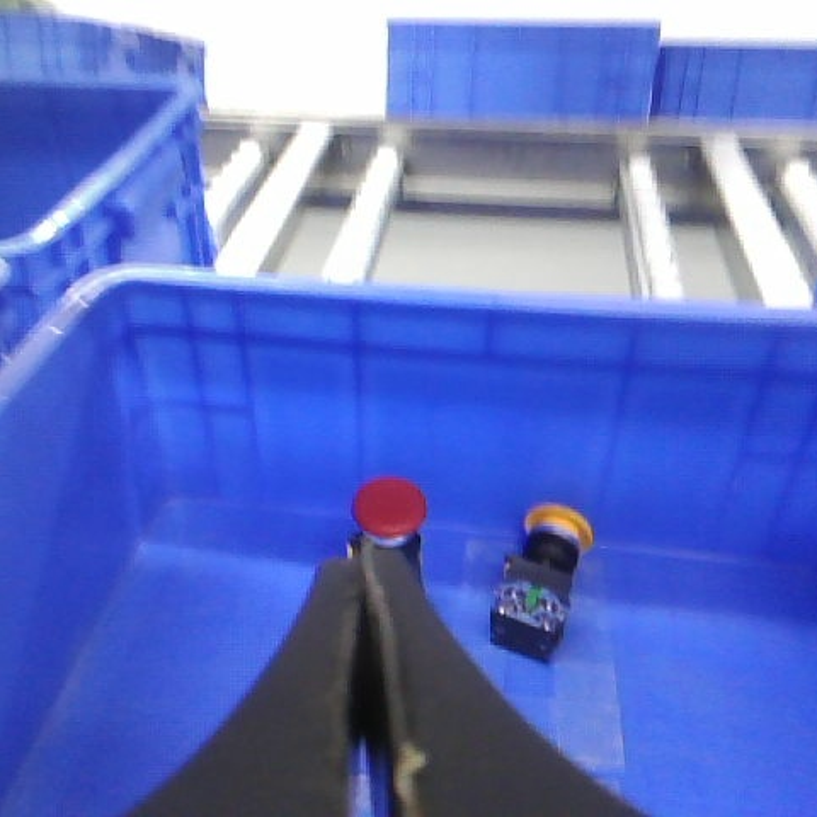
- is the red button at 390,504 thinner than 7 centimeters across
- Yes.
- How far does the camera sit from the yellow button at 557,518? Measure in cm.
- 43.8 centimeters.
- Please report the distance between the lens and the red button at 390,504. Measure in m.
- 0.400 meters.
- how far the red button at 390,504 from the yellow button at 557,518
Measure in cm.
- 9.8 centimeters.
